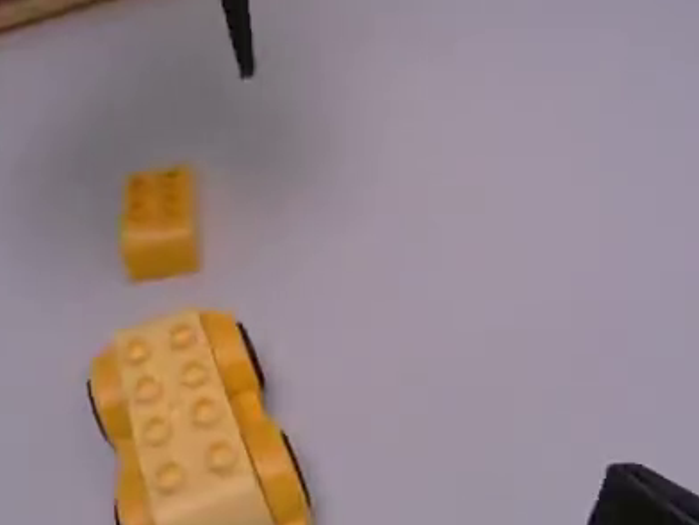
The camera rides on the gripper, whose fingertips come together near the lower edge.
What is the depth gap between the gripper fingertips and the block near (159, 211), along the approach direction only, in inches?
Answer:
Only counting the approach direction, the block near (159, 211) is forward of the fingertip plane by 8.5 in.
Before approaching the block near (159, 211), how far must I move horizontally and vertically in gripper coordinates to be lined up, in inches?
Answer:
To center the block near (159, 211) on the tool axis, the gripper moves 1.8 in to the left and 1.8 in down.
